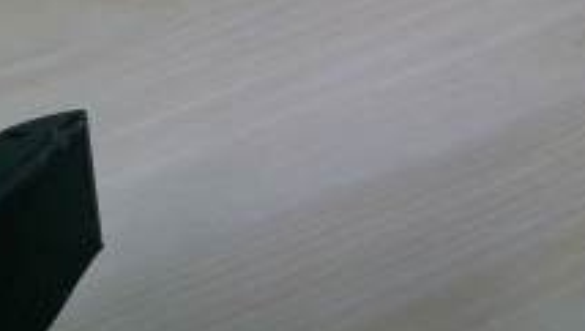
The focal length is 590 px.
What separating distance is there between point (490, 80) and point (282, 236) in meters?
0.070

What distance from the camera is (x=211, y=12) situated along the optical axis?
0.167 meters

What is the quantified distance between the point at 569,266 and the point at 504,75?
53mm

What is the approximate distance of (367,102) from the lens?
0.154 metres

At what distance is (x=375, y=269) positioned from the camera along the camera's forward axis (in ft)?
0.444

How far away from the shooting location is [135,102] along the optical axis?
6.10 inches

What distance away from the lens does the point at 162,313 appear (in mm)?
134

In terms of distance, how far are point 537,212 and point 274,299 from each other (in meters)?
0.065

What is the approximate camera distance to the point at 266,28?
0.165m

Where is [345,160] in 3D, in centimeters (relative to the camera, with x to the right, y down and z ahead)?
(1.4, -0.2, 14.8)

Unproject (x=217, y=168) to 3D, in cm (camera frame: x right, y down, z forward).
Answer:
(-1.8, 0.0, 14.8)

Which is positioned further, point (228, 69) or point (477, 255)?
point (228, 69)

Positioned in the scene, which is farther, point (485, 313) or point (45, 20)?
point (45, 20)

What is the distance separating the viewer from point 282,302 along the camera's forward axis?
13.5cm

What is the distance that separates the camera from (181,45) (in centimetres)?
16.3

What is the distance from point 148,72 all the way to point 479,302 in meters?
0.101

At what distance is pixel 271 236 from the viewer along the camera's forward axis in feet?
0.461

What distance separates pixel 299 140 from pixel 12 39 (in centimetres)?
8.4

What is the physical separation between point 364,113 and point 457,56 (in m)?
0.033

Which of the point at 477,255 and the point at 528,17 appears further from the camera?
the point at 528,17

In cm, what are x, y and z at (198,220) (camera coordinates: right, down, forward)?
(-2.2, 1.2, 14.2)
